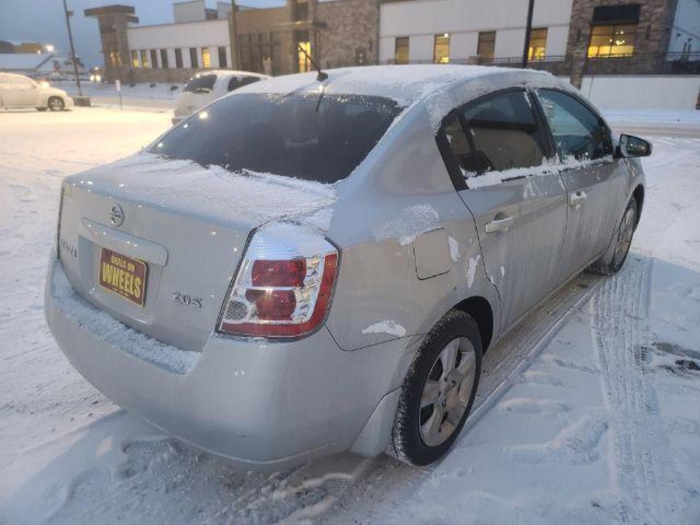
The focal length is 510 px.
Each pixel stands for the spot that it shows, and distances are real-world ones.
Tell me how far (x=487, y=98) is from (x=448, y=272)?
1.09m

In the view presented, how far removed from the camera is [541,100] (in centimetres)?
313

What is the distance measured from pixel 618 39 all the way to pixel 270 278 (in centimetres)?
3416

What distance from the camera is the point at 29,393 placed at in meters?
2.81

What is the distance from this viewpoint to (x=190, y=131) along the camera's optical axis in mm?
2855

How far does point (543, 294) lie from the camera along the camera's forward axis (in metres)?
3.26

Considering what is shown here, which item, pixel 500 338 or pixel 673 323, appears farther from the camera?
pixel 673 323

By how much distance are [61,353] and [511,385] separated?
2.79m

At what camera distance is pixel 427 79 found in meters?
2.54

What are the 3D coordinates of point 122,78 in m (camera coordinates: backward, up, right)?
(-53.88, 19.60, -24.21)

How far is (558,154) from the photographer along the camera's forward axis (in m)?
3.19

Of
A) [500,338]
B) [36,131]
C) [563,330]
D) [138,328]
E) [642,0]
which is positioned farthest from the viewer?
[642,0]

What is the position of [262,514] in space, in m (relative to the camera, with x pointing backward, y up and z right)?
(-2.09, -1.04, -0.36)

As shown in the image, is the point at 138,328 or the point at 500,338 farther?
the point at 500,338

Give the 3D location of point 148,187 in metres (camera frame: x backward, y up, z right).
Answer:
(-2.06, 0.31, -0.82)

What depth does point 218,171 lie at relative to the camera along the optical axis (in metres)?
2.29

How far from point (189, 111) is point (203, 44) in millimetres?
37779

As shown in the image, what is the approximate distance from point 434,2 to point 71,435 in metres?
36.4

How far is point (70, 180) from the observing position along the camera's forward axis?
232 cm

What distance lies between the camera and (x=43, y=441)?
2463 millimetres

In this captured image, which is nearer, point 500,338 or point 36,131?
point 500,338

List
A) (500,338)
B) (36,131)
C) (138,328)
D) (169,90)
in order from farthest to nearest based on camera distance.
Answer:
(169,90)
(36,131)
(500,338)
(138,328)

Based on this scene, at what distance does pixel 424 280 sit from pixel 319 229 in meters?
0.53
